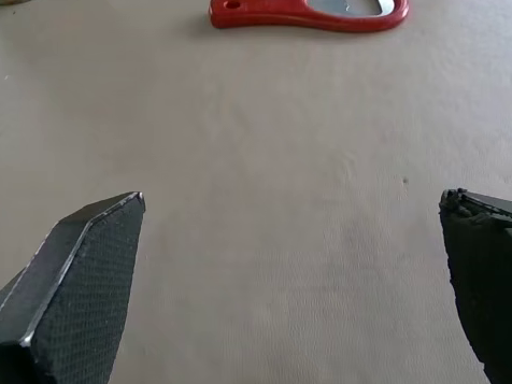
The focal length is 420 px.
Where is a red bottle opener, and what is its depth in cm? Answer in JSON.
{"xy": [312, 4], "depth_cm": 20.4}
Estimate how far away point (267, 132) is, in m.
0.16
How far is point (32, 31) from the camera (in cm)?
22.3
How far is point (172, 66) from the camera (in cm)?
18.9
